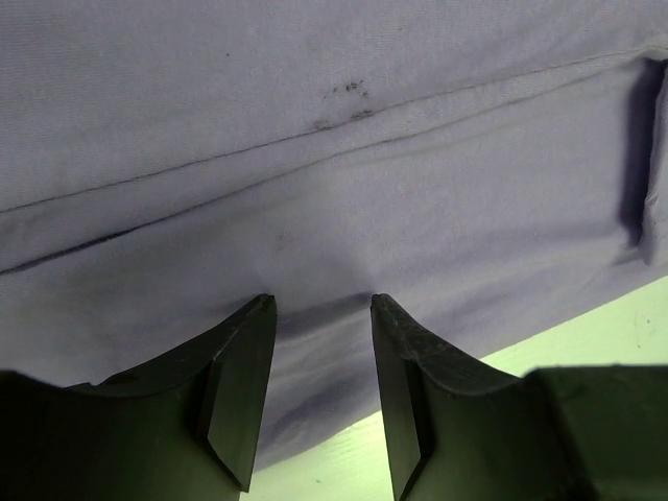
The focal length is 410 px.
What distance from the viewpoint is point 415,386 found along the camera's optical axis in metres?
0.072

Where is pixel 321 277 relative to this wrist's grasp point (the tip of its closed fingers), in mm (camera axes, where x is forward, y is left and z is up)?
(2, 0, 9)

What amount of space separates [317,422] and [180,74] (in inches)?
5.55

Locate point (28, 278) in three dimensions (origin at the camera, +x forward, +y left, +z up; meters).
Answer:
(0.122, 0.093, -0.007)

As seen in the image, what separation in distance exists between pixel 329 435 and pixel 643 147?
0.601 feet

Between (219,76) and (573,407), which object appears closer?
(573,407)

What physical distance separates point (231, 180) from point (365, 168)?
4.6 cm

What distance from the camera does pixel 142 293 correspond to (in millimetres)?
136

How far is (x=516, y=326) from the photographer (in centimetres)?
18.7

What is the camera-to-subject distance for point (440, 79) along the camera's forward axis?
0.136 metres

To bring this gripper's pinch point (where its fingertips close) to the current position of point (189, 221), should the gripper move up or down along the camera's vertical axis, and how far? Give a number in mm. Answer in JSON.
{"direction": "up", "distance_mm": 27}

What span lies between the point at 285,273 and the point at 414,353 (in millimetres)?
70

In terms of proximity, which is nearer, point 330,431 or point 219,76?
point 219,76

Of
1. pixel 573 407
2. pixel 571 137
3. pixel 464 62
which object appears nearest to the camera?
pixel 573 407

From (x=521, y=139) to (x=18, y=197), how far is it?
0.169 m

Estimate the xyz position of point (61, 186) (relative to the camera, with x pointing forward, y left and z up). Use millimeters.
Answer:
(116, 79, 20)

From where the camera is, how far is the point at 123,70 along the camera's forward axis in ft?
0.365

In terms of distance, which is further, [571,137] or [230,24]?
[571,137]

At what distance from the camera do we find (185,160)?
123 millimetres

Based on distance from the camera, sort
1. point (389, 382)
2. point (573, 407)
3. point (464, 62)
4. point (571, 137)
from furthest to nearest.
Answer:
1. point (571, 137)
2. point (464, 62)
3. point (389, 382)
4. point (573, 407)

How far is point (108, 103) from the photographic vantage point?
0.370ft

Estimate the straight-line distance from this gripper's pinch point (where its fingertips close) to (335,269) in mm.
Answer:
13

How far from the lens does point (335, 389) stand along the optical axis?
6.79 inches

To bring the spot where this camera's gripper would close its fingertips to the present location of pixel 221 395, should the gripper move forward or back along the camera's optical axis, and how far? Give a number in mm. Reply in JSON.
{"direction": "back", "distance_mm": 67}

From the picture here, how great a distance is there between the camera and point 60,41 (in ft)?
0.347

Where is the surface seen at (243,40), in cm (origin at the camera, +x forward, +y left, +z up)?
(11.6, 2.7, 6.2)

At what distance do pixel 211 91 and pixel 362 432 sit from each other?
15.3 cm
